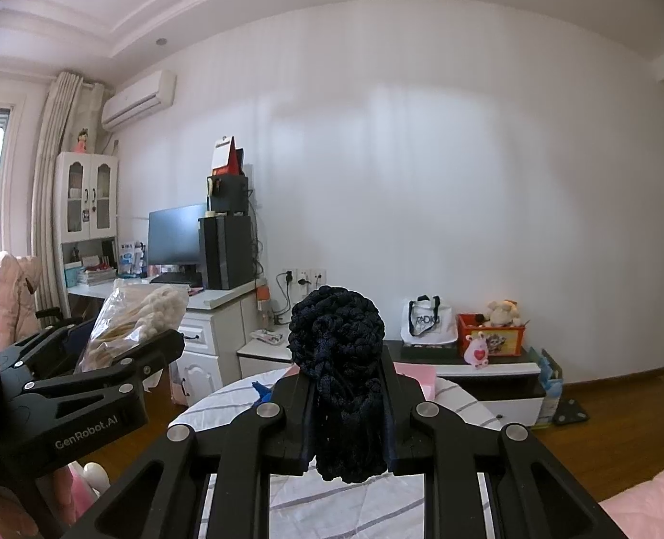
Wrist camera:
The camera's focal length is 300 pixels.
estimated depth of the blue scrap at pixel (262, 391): 0.48 m
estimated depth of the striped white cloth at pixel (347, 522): 0.25 m
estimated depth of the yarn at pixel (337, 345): 0.10 m
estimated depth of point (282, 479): 0.32 m
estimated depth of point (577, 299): 1.32 m
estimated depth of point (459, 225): 1.45 m
